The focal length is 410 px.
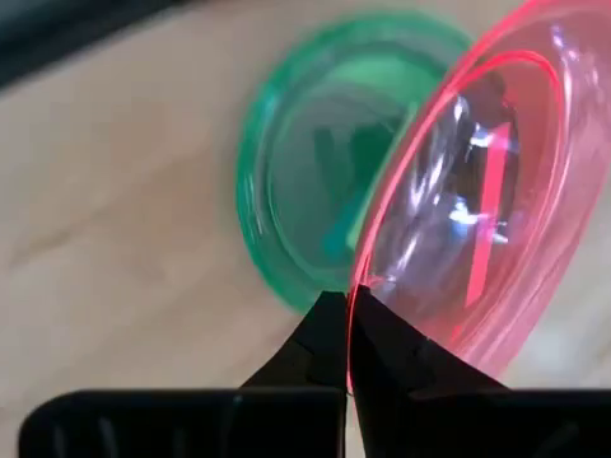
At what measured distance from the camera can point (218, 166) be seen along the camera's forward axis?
18.9 cm

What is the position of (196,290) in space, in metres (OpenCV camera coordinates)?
(-0.052, 0.030, 0.197)

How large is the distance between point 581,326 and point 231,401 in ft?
1.20

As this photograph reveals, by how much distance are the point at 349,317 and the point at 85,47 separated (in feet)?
0.49

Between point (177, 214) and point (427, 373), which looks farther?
point (177, 214)

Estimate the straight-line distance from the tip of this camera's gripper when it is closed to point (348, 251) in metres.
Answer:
0.11

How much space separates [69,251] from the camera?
17.3 cm

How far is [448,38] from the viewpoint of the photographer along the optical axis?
21.6 cm

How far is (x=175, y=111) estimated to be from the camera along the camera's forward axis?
0.18m

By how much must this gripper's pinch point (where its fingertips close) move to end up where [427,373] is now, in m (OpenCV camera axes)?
(0.006, 0.003, -0.046)

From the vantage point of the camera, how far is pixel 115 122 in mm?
169

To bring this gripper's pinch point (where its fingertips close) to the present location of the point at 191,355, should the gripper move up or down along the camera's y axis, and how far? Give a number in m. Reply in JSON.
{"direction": "down", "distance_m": 0.044}

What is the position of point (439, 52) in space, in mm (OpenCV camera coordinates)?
(70, -92, 213)

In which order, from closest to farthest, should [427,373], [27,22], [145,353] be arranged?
1. [427,373]
2. [27,22]
3. [145,353]

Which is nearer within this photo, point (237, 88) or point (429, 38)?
point (237, 88)

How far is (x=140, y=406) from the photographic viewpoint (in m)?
0.04

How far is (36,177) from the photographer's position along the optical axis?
163 millimetres

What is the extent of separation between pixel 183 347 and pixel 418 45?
19.0 centimetres

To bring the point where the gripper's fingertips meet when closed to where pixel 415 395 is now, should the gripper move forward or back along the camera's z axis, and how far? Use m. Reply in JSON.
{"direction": "back", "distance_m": 0.051}

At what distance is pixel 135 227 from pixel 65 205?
2.8 centimetres

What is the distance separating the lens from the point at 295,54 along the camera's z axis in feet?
0.62

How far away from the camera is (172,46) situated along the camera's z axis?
17.1cm

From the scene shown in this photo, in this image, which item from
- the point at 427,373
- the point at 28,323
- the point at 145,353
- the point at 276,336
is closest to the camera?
the point at 427,373

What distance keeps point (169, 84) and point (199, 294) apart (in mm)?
96

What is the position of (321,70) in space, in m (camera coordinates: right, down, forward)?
(0.008, -0.075, 0.194)

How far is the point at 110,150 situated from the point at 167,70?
4.1 cm
